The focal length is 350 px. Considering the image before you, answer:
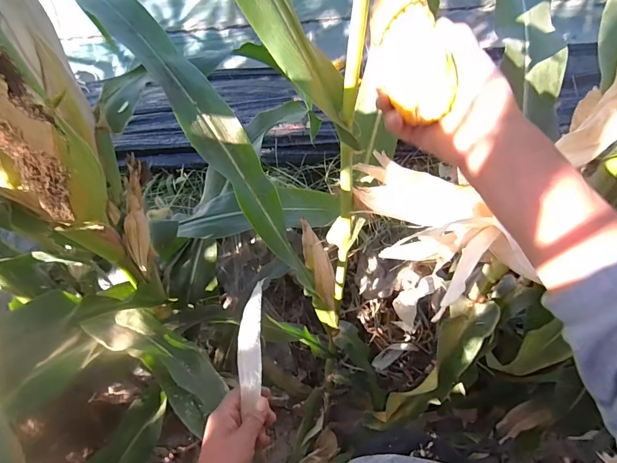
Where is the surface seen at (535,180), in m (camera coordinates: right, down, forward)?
(0.171, -0.039, 0.261)

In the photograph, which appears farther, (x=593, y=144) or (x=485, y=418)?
(x=485, y=418)

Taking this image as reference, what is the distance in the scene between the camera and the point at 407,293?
0.660m

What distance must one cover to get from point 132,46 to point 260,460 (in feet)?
1.882

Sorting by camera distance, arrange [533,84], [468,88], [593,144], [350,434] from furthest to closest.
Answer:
[350,434] → [533,84] → [593,144] → [468,88]

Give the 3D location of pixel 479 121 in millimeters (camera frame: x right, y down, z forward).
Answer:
(131, -84, 266)

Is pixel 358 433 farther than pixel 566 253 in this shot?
Yes

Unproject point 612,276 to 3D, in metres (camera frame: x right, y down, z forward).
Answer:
(0.221, 0.033, 0.253)

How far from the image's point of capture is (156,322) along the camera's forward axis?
552mm

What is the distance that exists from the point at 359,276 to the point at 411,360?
1.098 feet

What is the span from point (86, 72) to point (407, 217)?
7.709 ft

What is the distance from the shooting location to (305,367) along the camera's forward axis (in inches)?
48.20

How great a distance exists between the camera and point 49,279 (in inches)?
39.76

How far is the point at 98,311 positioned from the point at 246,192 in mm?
251

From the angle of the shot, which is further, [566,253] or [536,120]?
[536,120]

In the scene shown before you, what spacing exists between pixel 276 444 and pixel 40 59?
1.292m

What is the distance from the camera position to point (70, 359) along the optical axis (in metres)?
0.482

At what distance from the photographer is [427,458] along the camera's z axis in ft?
1.520

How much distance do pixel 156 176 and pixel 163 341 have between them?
660 mm

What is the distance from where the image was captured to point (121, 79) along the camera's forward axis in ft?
1.557

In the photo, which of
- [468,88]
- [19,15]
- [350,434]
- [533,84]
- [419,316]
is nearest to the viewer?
[468,88]

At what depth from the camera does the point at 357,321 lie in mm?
1193

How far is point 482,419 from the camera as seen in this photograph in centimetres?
122.9
